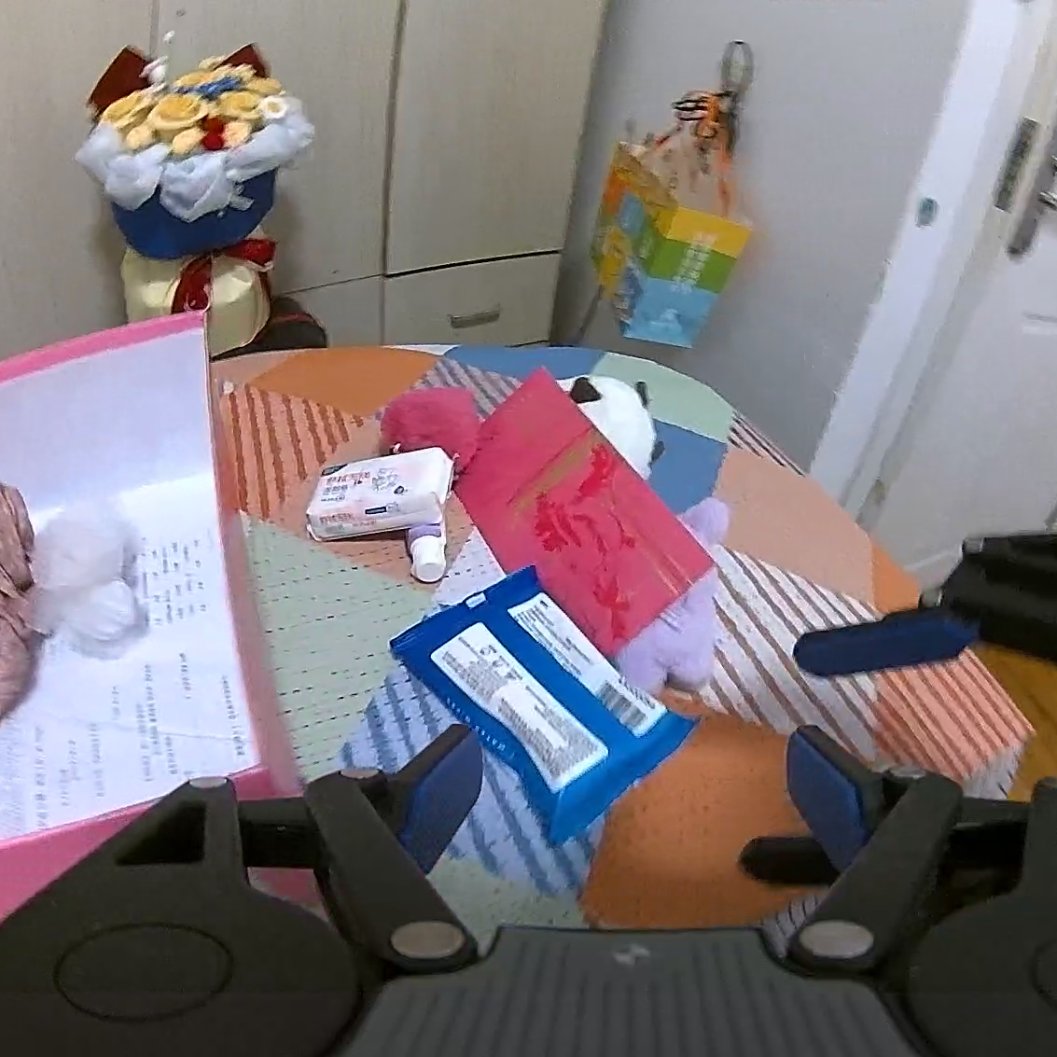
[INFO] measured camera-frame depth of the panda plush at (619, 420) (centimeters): 40.0
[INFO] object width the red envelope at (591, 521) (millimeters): 85
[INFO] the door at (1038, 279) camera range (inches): 30.5
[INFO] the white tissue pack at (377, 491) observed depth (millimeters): 360
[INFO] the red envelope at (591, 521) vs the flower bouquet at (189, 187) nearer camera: red envelope
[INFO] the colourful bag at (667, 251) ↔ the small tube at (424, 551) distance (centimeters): 60.6
